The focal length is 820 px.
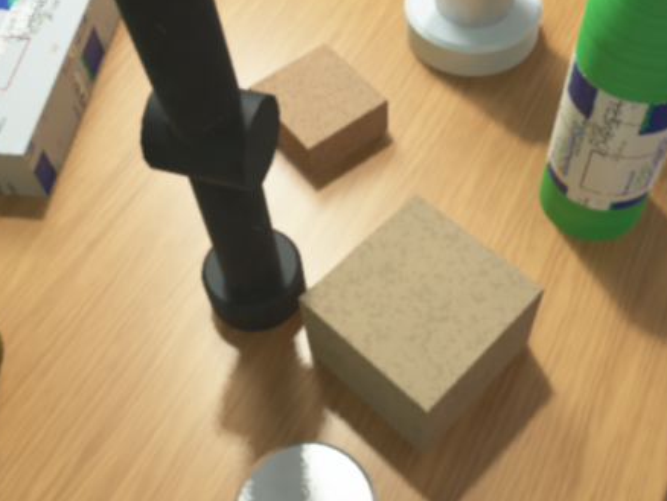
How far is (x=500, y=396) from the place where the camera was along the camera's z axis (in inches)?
21.12

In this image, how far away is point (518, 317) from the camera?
48.2 cm

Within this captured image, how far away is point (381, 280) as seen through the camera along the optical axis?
0.498m

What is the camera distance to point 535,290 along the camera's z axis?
19.23 inches

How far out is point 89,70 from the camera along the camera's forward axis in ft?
2.272

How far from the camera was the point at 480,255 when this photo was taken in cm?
50.3

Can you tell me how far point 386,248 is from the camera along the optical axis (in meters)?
0.510

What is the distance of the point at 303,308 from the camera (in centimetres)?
50.1

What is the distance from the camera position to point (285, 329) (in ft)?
1.874
